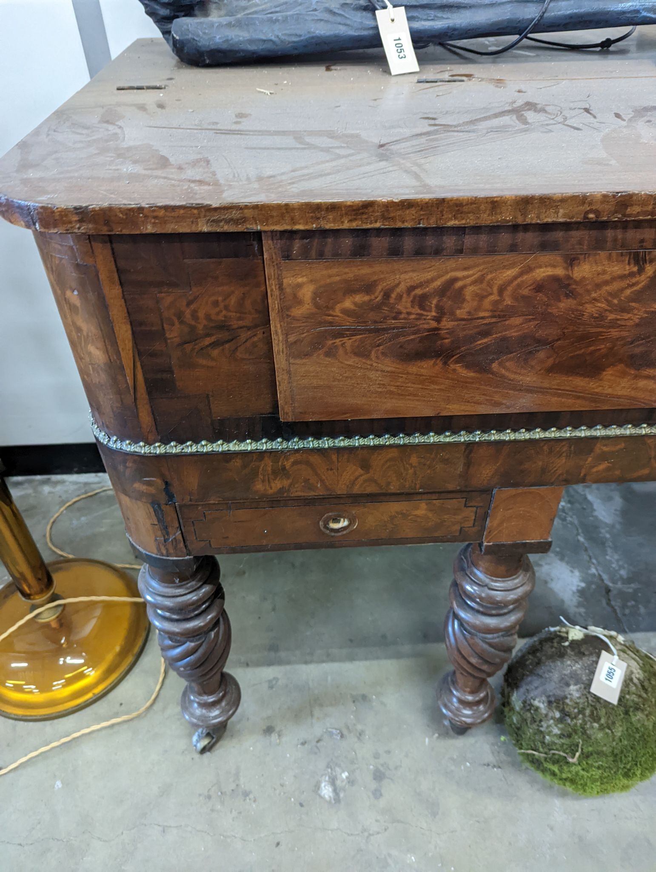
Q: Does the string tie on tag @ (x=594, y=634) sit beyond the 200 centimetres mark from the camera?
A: no
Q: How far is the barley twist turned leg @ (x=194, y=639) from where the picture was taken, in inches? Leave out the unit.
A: 45.7
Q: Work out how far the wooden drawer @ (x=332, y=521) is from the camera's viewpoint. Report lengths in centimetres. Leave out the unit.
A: 105.2
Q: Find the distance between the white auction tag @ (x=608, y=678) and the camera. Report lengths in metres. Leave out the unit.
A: 1.292
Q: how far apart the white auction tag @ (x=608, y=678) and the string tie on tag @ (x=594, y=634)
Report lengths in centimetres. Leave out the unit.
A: 9.0
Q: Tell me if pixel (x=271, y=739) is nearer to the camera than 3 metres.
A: yes
